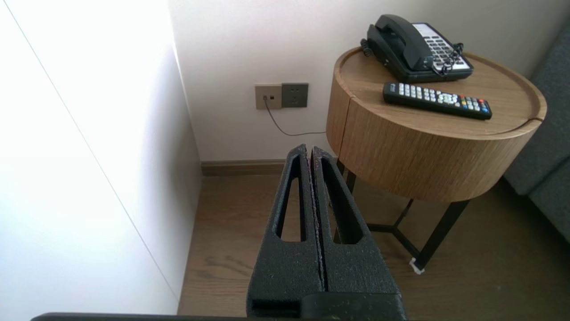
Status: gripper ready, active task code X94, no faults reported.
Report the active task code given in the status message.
Task code X94
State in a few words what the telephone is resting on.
A round side table
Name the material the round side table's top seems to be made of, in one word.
Wood
At what distance from the camera does the remote at 437,100 appear? I need it in meters. Format: JSON
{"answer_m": 0.493}
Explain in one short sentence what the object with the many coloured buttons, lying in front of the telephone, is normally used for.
It is a remote control, normally used to operate a TV or similar device from a distance.
